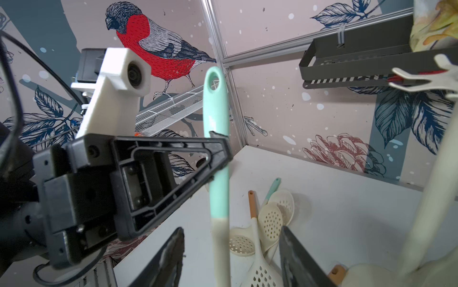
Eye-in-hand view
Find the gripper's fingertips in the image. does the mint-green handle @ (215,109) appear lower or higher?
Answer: Higher
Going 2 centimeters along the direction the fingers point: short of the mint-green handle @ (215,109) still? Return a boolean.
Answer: True
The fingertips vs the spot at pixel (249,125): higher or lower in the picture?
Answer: Lower
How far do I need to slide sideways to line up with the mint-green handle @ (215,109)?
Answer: Left 0.012 meters
